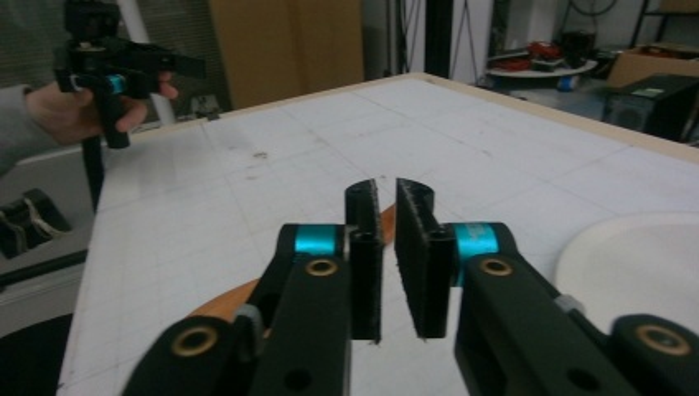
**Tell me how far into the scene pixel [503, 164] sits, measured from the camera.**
I'd say 0.35 m.

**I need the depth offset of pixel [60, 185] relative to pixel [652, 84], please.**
That's about 0.43 m.

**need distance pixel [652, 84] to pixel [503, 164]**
About 1.58 m.

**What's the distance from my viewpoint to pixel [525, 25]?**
Roughly 2.71 m.

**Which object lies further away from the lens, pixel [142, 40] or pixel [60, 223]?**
Farther: pixel [142, 40]

